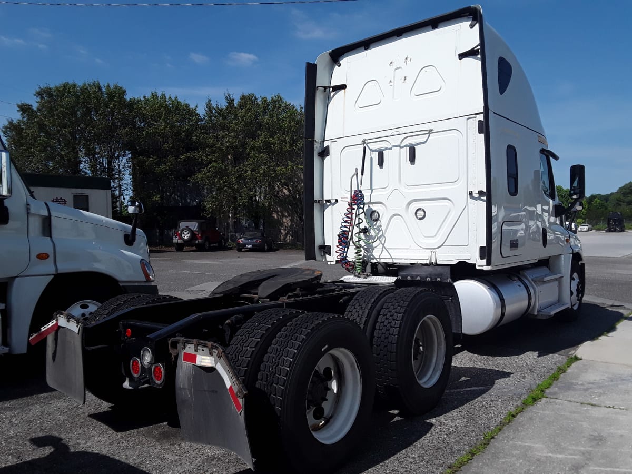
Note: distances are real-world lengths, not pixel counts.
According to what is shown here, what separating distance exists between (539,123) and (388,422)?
5033 mm

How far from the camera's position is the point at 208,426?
2736mm

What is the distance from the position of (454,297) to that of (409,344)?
1865mm

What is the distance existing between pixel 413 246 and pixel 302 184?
2932cm

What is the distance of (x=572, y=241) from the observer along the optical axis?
802cm

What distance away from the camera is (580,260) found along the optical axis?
8.42 meters

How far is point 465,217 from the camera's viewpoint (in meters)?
5.62

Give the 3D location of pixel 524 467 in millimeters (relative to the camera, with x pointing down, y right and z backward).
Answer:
(1465, 1324, -3229)

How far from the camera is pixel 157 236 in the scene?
124 feet

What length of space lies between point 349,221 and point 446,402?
2.71 meters

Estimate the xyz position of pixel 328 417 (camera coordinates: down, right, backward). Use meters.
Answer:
(1.16, 0.08, -3.27)

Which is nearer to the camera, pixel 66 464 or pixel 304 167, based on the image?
pixel 66 464

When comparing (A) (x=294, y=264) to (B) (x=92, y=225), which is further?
(A) (x=294, y=264)

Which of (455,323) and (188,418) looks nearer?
(188,418)

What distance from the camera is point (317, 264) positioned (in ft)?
59.5

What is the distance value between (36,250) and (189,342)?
2.93 meters

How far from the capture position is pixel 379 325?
3.99 m

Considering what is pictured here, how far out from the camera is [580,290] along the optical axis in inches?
325

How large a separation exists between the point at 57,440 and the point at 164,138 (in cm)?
3390

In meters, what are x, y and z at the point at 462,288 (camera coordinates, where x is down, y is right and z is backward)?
(0.59, 1.67, -5.79)

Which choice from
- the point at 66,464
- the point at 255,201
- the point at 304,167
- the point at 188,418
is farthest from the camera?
the point at 255,201

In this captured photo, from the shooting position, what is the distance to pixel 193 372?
2783 mm

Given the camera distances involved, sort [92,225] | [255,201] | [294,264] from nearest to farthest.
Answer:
[92,225] < [294,264] < [255,201]
